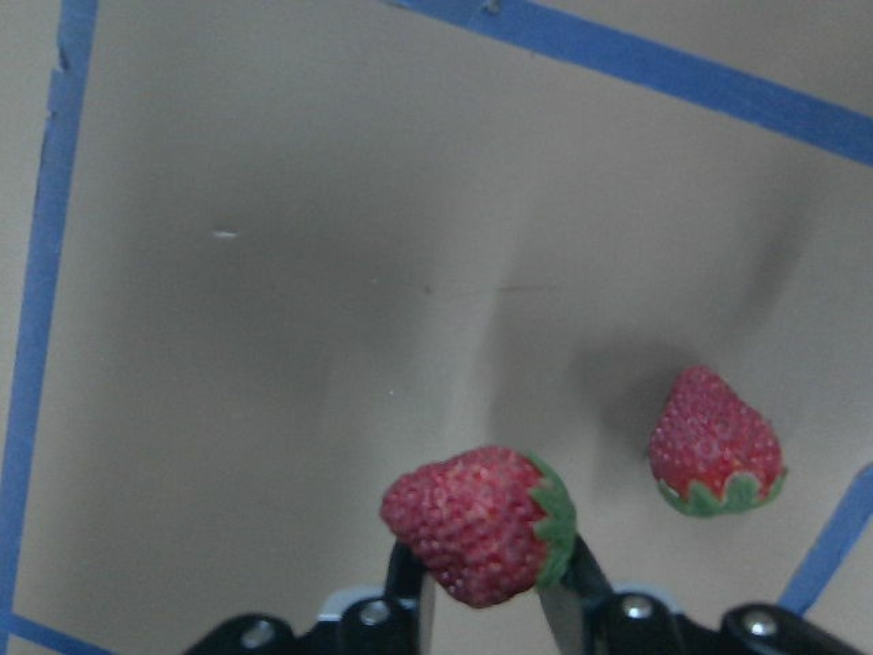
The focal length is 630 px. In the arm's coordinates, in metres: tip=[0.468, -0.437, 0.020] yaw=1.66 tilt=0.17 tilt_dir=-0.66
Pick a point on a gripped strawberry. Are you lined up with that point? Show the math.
Gripped strawberry: pixel (486, 515)
Going straight down, the gripper lands at: (490, 508)
Error right in the image ≈ 0.002 m
Error up in the image ≈ 0.031 m
Image right, in the arm's axes = (cos(yaw), sin(yaw)) = (cos(1.66), sin(1.66)) = (-0.089, 0.996)
Image up, in the arm's axes = (-sin(yaw), cos(yaw)) = (-0.996, -0.089)
Move = error right × image right + error up × image up = 0.002 × (-0.089, 0.996) + 0.031 × (-0.996, -0.089) = (-0.031, -0.001) m
Goal = tip + move = (0.468, -0.437) + (-0.031, -0.001) = (0.437, -0.438) m
Length of the move = √((-0.031)² + (-0.001)²) = 0.031 m
Lined up (within 0.02 m)? 0.031 ≥ 0.02, so no
